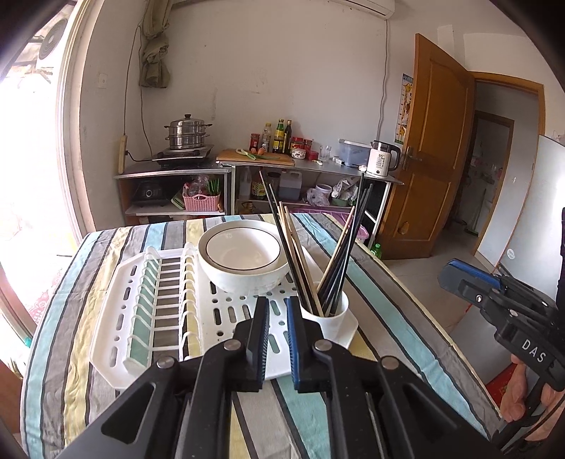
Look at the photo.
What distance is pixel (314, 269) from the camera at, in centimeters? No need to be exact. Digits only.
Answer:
40
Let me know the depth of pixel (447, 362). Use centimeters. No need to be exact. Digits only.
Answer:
24
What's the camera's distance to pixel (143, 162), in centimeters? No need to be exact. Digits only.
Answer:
118
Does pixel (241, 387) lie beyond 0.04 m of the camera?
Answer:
Yes.
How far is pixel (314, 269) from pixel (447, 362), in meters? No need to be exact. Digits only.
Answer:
0.31
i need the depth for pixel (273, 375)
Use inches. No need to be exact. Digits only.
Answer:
9
